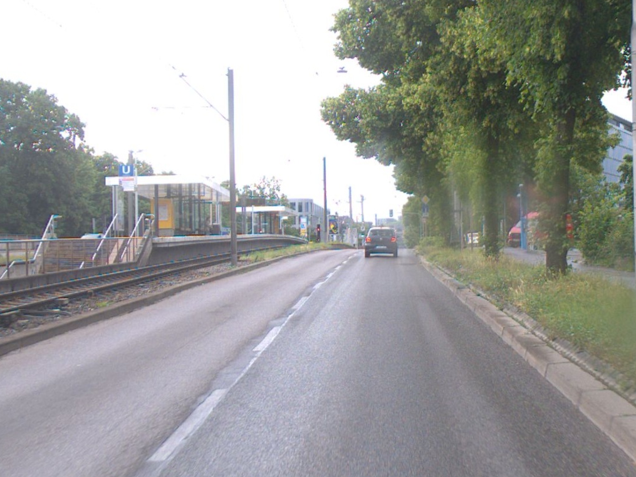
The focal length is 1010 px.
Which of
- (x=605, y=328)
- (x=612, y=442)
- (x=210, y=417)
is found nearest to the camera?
(x=612, y=442)

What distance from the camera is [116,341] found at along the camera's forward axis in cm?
1440

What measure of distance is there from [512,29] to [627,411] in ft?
42.2

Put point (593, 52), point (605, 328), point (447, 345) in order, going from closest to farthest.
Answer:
point (605, 328) < point (447, 345) < point (593, 52)

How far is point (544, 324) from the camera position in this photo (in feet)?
42.2

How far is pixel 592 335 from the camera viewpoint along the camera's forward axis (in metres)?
10.7

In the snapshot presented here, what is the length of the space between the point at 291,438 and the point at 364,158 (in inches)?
1893

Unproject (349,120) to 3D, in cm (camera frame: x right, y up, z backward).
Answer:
(162, 563, -5061)

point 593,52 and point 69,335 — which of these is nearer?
point 69,335

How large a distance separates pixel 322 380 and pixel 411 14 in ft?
67.4

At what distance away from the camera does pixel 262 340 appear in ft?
45.9

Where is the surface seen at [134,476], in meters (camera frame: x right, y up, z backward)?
(-1.16, -1.44, -6.57)

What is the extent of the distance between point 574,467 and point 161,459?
278cm

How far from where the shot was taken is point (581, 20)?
17.9m

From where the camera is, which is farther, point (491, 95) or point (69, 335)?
point (491, 95)

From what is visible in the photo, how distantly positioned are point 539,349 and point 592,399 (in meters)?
3.08

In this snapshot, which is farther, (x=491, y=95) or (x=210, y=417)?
(x=491, y=95)

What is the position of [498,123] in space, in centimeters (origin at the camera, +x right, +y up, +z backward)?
(518, 317, -2877)

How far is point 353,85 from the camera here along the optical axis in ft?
166

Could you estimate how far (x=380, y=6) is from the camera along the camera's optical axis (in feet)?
93.7

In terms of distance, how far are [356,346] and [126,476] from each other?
267 inches

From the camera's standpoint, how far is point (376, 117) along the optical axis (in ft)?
162

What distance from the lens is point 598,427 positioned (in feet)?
25.7
